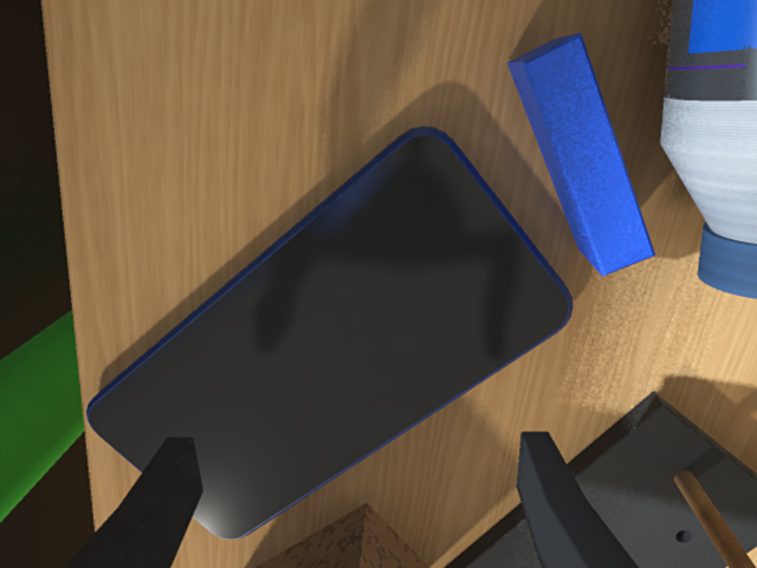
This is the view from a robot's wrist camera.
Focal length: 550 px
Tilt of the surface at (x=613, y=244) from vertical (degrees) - 90 degrees
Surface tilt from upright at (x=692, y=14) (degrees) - 9 degrees
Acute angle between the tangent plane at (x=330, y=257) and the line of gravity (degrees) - 90 degrees
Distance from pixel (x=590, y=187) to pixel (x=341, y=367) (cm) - 9 centimeters
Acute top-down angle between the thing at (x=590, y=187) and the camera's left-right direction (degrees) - 64 degrees
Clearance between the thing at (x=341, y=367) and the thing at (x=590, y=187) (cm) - 1 centimeter
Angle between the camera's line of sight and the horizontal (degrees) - 68 degrees
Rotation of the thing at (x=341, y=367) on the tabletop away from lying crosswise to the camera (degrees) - 40 degrees
